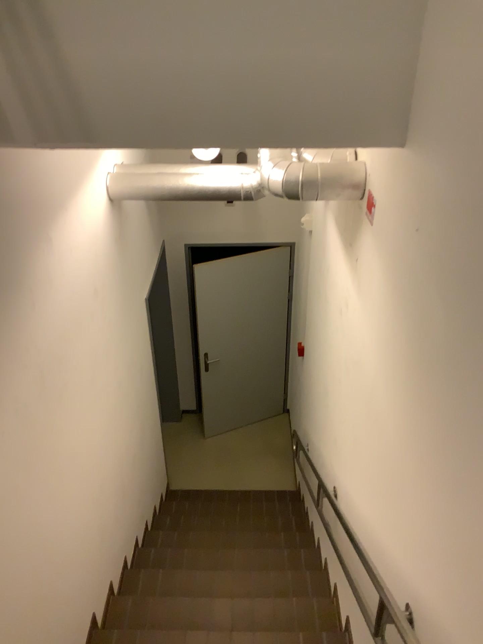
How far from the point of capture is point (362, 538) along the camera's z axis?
7.01 ft

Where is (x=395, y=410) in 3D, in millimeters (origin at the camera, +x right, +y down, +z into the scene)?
(483, 297, 1670)

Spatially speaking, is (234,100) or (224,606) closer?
(234,100)

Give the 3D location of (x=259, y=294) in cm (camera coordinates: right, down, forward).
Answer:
(17, -19, 495)

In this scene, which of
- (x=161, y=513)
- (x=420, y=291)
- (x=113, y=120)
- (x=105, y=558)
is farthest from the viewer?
(x=161, y=513)

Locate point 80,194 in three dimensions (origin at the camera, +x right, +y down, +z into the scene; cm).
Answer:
(-70, -53, 235)

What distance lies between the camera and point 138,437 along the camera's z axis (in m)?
3.53

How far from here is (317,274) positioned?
3.42 meters

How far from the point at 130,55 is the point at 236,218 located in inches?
129

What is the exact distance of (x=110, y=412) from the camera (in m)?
2.88

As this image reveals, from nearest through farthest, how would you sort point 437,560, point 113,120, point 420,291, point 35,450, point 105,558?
point 437,560
point 420,291
point 113,120
point 35,450
point 105,558

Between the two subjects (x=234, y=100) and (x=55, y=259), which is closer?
(x=234, y=100)

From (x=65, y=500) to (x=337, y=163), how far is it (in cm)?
170

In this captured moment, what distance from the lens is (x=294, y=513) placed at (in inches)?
164

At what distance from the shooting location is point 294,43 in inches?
55.1

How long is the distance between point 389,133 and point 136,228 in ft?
7.67

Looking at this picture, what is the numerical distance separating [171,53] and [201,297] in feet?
10.8

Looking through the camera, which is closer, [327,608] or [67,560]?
[67,560]

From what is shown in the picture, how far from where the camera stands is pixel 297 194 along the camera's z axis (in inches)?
87.0

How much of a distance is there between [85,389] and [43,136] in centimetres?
124

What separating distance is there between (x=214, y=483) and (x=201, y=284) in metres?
1.80

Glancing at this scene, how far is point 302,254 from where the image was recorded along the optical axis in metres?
4.61

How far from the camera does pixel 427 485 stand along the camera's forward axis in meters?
1.36
